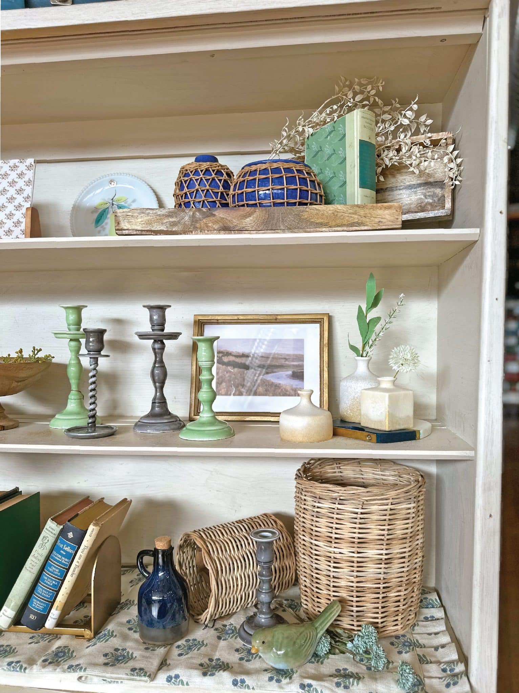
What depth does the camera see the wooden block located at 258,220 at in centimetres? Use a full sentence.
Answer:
The wooden block located at 258,220 has a depth from the camera of 115 centimeters.
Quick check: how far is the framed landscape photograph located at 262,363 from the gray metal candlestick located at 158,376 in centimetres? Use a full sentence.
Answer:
Measured point to point, the framed landscape photograph located at 262,363 and the gray metal candlestick located at 158,376 are 21 centimeters apart.
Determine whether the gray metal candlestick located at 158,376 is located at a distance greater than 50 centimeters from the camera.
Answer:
Yep
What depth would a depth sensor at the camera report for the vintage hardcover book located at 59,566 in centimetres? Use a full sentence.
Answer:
The z-distance from the camera to the vintage hardcover book located at 59,566 is 121 centimeters.
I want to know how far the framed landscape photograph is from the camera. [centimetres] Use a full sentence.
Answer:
The image puts the framed landscape photograph at a depth of 138 centimeters.
